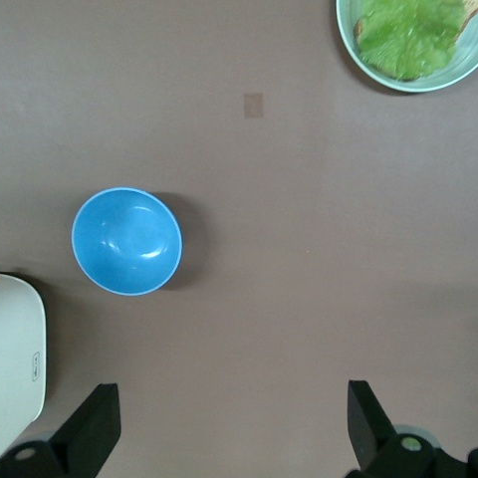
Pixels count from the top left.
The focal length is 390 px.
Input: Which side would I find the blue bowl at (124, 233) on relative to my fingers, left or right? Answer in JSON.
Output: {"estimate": "left"}
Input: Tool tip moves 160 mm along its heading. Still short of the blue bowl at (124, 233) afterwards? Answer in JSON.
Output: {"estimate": true}
